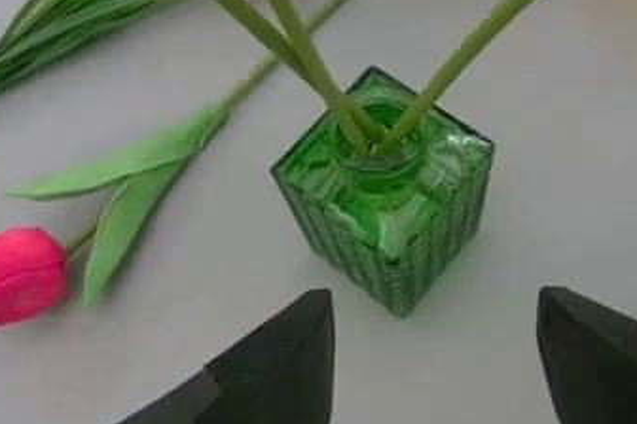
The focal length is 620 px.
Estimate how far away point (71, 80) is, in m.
0.300
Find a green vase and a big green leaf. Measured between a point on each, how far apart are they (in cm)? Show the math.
Green vase: pixel (389, 211), depth ≈ 18.6 cm
Big green leaf: pixel (169, 148), depth ≈ 26.9 cm
Gap in the image plane ≈ 9.8 cm
Depth gap = 26.9 - 18.6 = 8.3 cm
Distance = sqrt(gap in the image plane^2 + depth gap^2) = sqrt(9.8^2 + 8.3^2) = 12.8 cm
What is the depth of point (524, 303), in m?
0.242
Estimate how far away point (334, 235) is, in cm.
20.8
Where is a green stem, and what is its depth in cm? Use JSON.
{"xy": [317, 65], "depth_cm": 15.4}
